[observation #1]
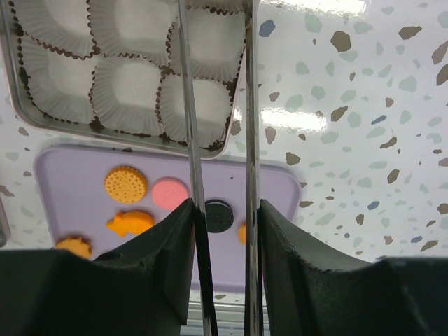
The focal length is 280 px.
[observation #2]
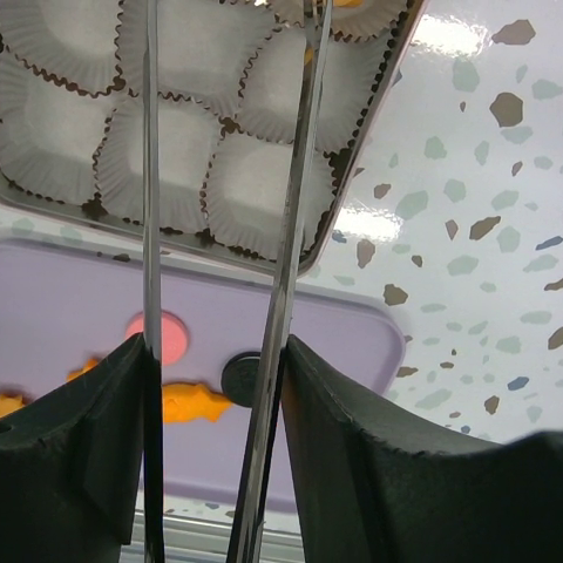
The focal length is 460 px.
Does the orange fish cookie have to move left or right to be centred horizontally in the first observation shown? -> Right.
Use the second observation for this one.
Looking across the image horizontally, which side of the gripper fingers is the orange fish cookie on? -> Left.
